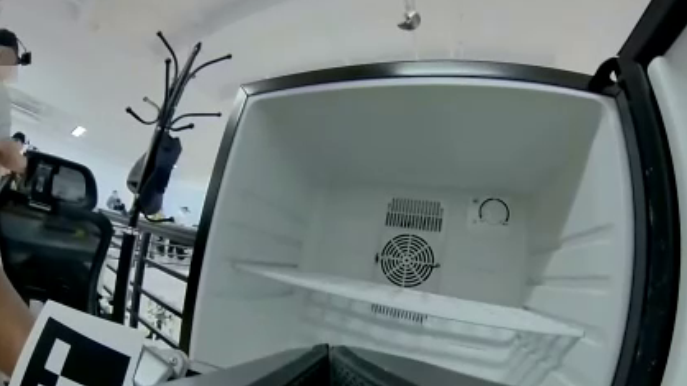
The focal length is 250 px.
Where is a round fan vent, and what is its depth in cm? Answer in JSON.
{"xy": [403, 261], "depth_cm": 39.3}
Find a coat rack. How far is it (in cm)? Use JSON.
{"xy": [168, 112], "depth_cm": 88.1}
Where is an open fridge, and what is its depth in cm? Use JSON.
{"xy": [406, 193], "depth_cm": 41.2}
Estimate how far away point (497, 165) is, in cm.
28.4
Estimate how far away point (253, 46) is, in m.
3.182
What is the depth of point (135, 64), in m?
3.533
